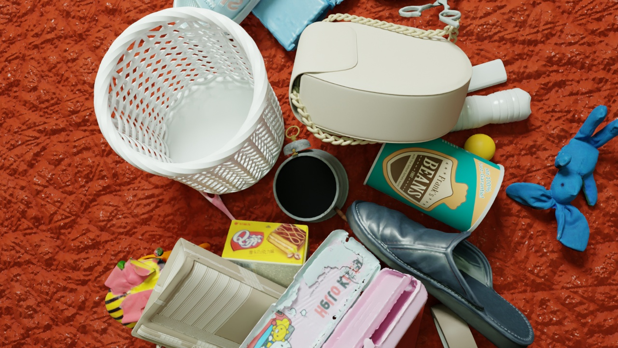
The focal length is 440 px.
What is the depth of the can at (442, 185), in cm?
57.3
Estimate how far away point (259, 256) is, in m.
0.558
